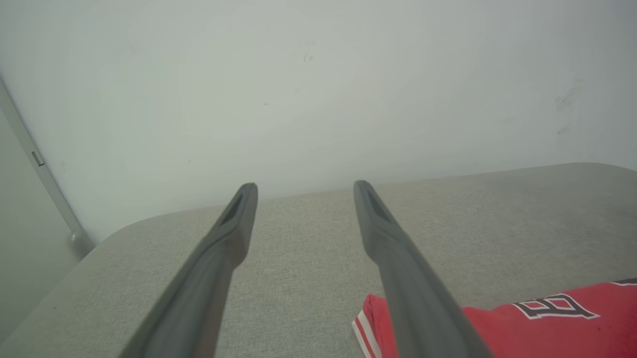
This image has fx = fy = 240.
### What depth does the camera see the point at (276,333) at? Measure in mm.
230 millimeters

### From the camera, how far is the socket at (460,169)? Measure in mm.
Not found

### Estimate how far from the lens the garment at (547,328) is. Measure in mm.
199 millimeters

